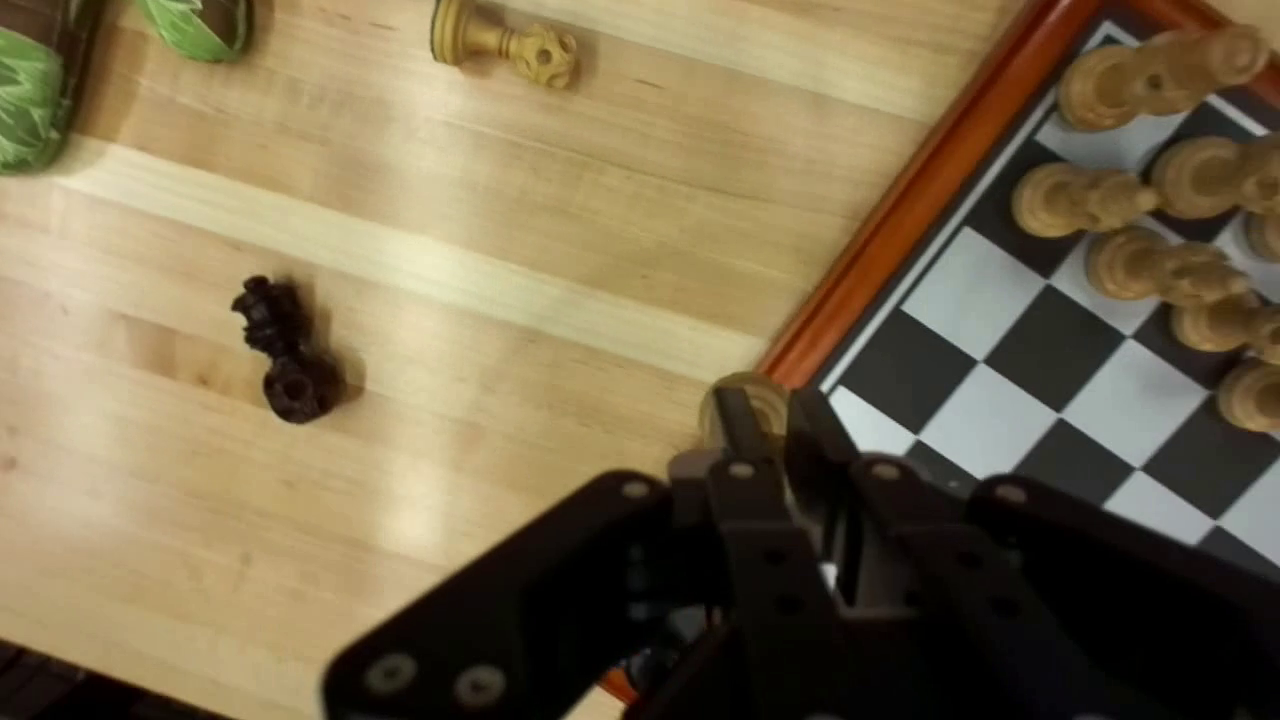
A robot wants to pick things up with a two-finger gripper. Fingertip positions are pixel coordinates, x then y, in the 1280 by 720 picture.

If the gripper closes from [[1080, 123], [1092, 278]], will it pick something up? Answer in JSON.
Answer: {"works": true}

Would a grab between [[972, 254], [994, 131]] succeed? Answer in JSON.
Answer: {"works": false, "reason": "misses"}

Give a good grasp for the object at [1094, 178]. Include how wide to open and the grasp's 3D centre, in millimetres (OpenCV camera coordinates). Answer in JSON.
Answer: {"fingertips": [[1075, 262], [1100, 138]], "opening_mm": 41, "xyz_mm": [150, -54, 247]}

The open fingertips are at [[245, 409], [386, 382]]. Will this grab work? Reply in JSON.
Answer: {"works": true}

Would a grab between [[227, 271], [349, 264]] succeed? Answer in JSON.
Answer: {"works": false, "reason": "slips"}

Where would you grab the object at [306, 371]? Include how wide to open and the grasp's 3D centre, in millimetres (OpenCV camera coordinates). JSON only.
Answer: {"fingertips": [[255, 365], [331, 329]], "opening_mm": 42, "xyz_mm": [-161, -6, 339]}

